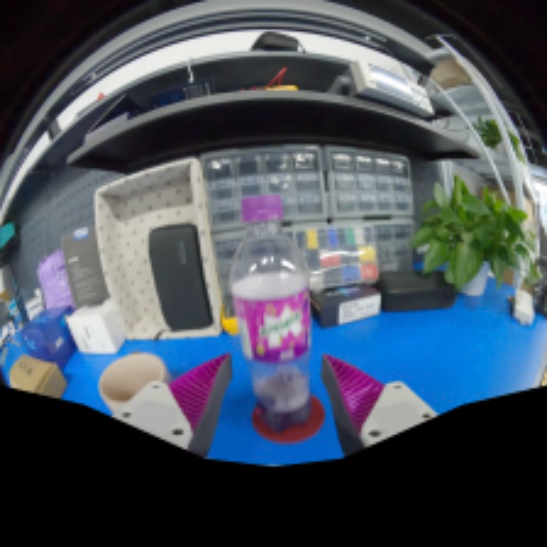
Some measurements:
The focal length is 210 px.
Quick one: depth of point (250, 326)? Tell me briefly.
By my estimate, point (250, 326) is 14.1 centimetres from the camera.
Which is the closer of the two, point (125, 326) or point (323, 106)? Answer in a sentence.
The nearer to the camera, of point (125, 326) and point (323, 106), is point (323, 106).
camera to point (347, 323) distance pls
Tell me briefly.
The depth of point (347, 323) is 41.0 centimetres.
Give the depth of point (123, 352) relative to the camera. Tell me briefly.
By my estimate, point (123, 352) is 34.9 centimetres from the camera.
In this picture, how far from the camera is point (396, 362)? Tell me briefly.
By my estimate, point (396, 362) is 27.3 centimetres from the camera.
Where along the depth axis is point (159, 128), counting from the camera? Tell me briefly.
The camera is separated from point (159, 128) by 29.8 centimetres.
